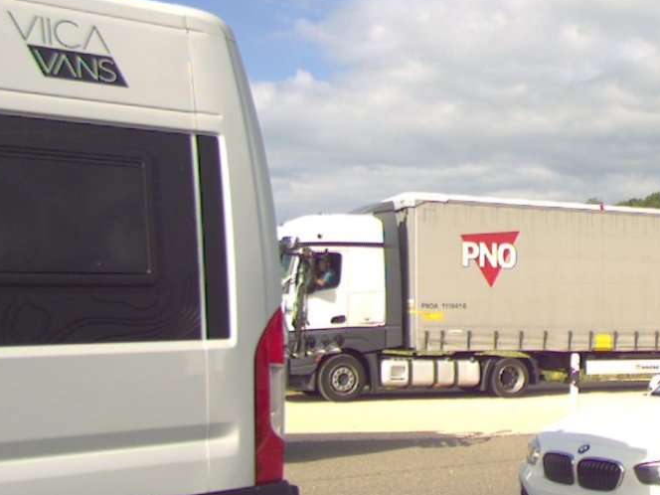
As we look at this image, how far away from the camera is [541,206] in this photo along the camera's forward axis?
821 inches

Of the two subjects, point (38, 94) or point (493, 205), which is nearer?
point (38, 94)

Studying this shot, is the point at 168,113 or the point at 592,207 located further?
the point at 592,207

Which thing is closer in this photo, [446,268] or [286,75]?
[286,75]

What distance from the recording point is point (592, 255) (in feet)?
69.3

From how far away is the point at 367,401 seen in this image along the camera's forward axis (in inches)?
769

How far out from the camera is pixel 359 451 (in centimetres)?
1142

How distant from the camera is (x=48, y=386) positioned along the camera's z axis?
3097 millimetres

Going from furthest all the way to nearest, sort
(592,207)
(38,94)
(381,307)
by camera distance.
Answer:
(592,207) → (381,307) → (38,94)

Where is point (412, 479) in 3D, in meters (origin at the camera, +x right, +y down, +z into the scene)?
(0.78, 2.08, 9.08)

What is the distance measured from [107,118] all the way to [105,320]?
615 mm

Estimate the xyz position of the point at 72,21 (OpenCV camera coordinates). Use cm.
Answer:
(-77, -66, 331)

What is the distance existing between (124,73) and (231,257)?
0.65m

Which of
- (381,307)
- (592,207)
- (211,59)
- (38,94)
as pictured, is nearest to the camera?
(38,94)

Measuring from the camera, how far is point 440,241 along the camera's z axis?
2026 cm

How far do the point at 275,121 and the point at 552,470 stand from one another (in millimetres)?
3539

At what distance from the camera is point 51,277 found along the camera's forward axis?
3110 mm

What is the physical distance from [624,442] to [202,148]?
3361 millimetres

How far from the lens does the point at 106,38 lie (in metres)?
3.36

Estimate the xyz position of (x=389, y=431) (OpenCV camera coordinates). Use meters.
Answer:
(0.86, 2.53, 14.04)

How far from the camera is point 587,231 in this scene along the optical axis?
2113 centimetres

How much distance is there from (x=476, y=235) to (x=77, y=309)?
17.7 metres

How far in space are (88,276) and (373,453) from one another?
8368 mm
